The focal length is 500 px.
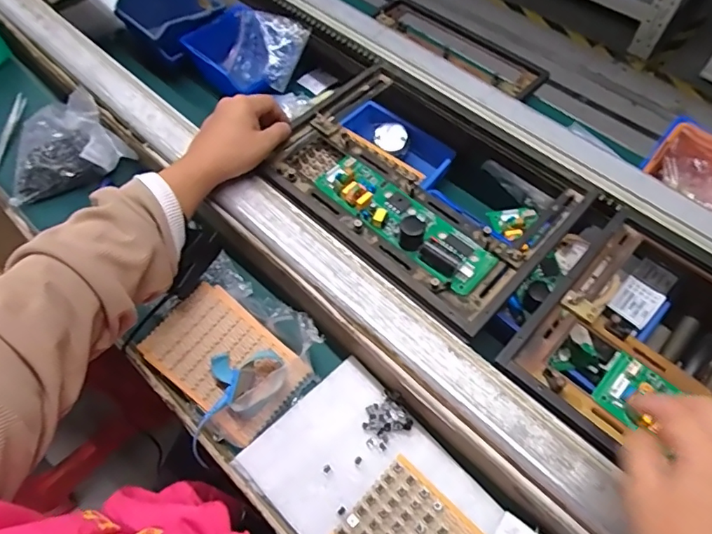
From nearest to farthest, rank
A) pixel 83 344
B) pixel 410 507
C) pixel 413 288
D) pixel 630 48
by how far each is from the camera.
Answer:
pixel 83 344, pixel 410 507, pixel 413 288, pixel 630 48

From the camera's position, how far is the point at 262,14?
73.4cm

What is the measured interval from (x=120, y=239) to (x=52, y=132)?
0.890 ft

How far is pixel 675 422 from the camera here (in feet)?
0.92

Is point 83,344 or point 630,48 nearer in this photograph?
point 83,344

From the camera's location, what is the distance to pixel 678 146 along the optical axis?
57.4cm

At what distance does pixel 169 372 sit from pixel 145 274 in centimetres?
10.2

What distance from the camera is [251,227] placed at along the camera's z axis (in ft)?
1.58

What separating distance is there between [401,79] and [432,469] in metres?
0.44

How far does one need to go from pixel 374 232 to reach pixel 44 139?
0.39 m

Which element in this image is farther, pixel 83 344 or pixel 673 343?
pixel 673 343

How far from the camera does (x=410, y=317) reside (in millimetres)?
425

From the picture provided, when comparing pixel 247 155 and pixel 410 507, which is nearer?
pixel 410 507

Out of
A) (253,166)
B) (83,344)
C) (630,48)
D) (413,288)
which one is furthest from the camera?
(630,48)

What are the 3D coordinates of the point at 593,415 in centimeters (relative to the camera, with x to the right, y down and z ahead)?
(18.8, 11.7, 39.5)

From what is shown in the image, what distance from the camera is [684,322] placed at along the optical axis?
1.705 feet

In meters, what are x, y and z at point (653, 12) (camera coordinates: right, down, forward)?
(1.077, -0.922, 1.803)

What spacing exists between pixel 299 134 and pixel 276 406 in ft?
0.98

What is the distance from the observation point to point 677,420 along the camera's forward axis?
0.28 metres

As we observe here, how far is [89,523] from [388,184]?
0.38 meters

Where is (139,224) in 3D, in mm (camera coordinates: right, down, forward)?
(-176, -34, 405)

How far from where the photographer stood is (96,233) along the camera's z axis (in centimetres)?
37.9

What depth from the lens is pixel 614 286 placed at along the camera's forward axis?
53.3cm
